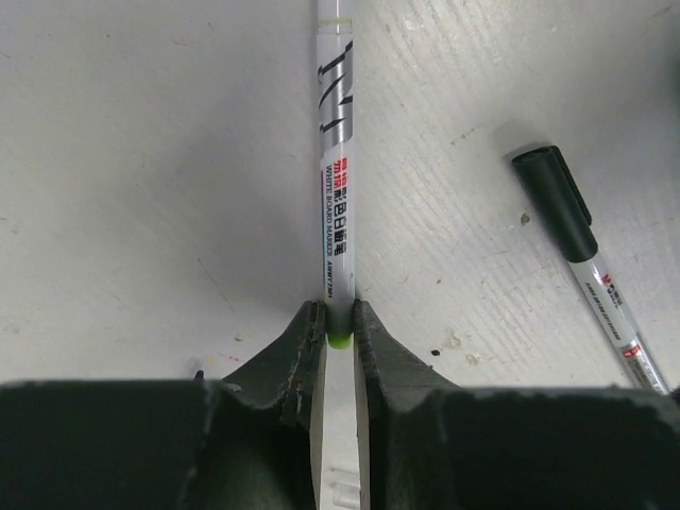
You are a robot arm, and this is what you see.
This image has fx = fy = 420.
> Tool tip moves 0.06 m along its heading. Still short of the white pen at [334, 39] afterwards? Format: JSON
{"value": false}
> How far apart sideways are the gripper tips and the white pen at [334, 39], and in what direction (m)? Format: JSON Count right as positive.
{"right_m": -0.002}
